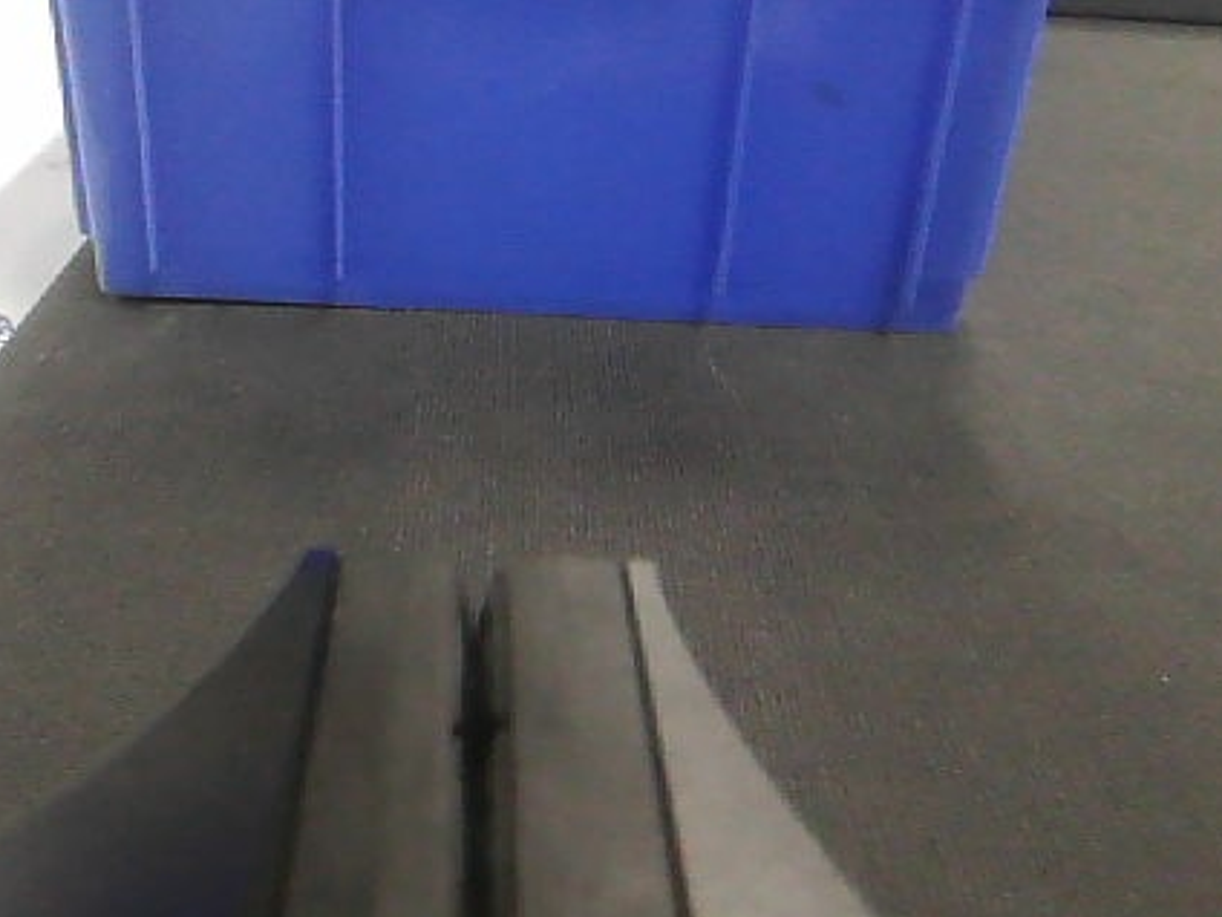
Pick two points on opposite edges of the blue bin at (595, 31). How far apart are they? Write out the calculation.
True span ≈ 32.1 cm
Edges: (55, 7), (1034, 51)
Span in pixels = sqrt((1034 - 55)^2 + (51 - 7)^2) = 980 px
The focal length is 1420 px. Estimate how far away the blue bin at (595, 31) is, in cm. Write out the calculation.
Depth = focal length * true span / span in pixels = 1420 * 32.1 / 980 = 46.5 cm
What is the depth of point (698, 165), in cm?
48.6
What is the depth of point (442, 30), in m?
0.465
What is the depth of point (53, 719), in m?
0.310
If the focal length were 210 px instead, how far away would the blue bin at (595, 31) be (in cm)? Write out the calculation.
Depth = focal length * true span / span in pixels = 210 * 32.1 / 980 = 6.9 cm
